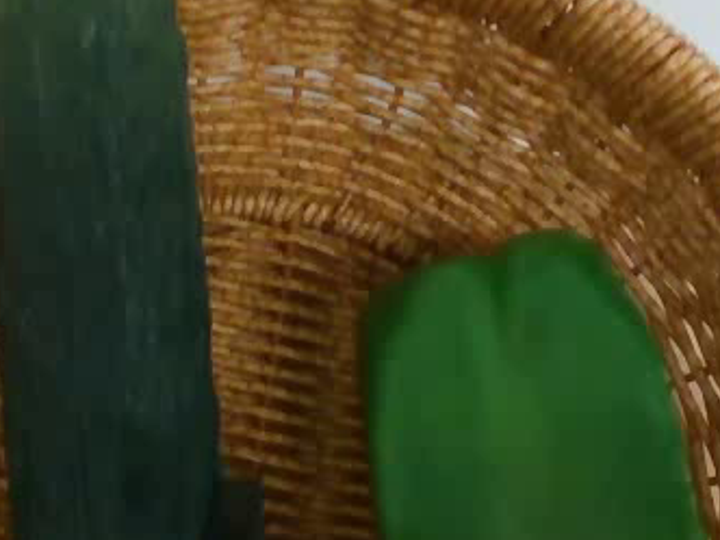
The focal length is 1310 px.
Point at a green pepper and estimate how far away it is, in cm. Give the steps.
Position in the image: (538, 512)
Edges: (376, 495), (681, 428)
Size in the image = sqrt((681 - 376)^2 + (495 - 428)^2) = 312 px
True size ≈ 5.6 cm
Distance = focal length * true size / size in the image = 1310 * 5.6 / 312 = 23.5 cm
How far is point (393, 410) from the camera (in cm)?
24.3
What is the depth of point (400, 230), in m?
0.312
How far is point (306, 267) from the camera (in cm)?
30.9
